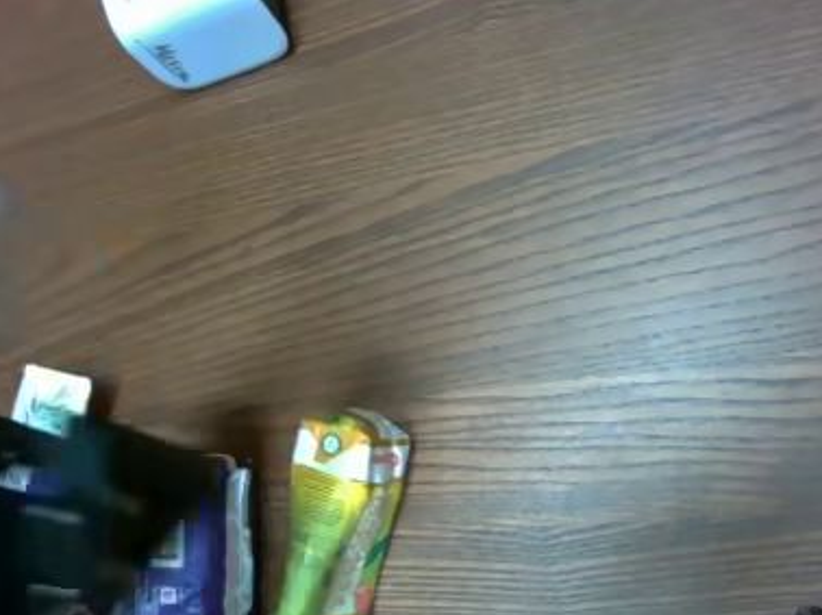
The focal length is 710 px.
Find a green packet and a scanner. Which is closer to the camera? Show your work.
Green packet: pixel (329, 550), depth: about 33.8 cm
Scanner: pixel (192, 31), depth: about 39.5 cm
Compare the depths: 33.8 < 39.5
Closer: green packet
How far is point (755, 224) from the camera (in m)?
0.338
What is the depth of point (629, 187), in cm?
35.8
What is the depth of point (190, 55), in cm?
41.2
